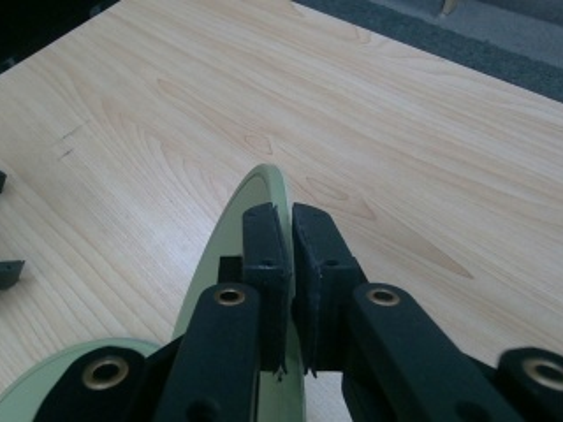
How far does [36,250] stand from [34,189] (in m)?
0.064

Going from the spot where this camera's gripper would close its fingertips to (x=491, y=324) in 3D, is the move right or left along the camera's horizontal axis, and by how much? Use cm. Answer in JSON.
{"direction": "right", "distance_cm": 12.7}

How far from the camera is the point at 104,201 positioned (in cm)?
30.0

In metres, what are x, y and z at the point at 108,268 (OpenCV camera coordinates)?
(-0.126, 0.042, 0.269)

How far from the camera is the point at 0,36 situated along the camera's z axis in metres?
0.970

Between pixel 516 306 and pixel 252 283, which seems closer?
pixel 252 283

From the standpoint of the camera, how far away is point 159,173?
1.027ft

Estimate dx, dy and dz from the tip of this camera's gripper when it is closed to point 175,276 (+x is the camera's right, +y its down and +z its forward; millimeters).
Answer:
(-74, 40, 151)

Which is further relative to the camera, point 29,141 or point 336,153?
point 29,141

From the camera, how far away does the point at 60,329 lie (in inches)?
9.69

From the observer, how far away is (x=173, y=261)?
0.270 meters

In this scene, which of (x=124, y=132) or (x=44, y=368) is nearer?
(x=44, y=368)

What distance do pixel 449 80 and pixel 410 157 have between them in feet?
0.331

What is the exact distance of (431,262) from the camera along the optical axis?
0.863 ft

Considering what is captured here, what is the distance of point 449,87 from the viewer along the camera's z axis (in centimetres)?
35.1

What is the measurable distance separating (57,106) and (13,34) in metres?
0.908

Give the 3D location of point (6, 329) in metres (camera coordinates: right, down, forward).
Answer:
(-0.190, 0.082, 0.247)

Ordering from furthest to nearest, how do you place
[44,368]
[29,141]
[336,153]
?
[29,141], [336,153], [44,368]

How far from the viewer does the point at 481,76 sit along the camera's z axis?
1.167 feet

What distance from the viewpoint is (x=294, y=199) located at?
0.294m

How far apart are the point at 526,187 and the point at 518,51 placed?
3.960 feet

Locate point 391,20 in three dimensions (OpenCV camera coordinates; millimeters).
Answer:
(382, -670, 1371)

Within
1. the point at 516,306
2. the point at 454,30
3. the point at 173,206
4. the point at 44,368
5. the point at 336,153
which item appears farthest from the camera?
the point at 454,30

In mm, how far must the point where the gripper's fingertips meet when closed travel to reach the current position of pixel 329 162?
207

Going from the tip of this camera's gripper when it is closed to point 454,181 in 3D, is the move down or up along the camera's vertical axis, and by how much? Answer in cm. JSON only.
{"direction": "up", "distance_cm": 2.8}

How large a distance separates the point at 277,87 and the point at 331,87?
5.1 centimetres

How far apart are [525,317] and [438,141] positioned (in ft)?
0.471
